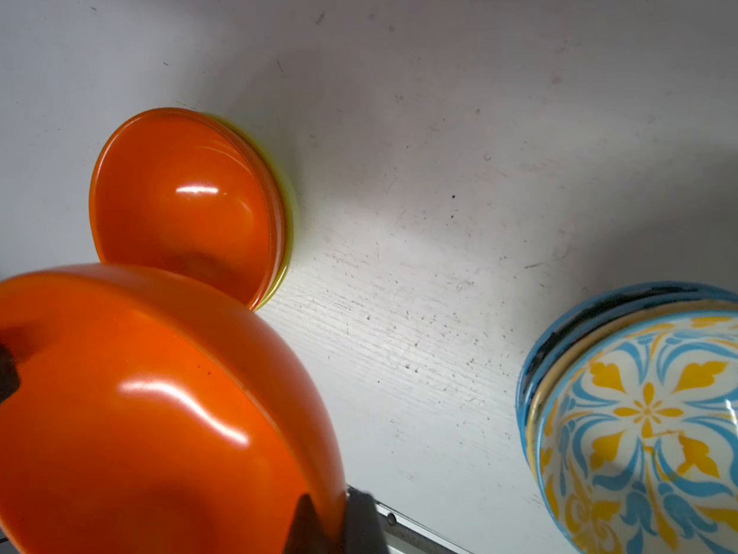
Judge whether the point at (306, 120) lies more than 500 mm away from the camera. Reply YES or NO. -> NO
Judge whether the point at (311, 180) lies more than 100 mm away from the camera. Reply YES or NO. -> YES
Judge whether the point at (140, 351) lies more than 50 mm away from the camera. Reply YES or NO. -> YES
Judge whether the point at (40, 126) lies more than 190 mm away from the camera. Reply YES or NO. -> YES
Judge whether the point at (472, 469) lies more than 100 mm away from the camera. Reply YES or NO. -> YES
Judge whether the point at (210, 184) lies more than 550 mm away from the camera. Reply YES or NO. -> NO
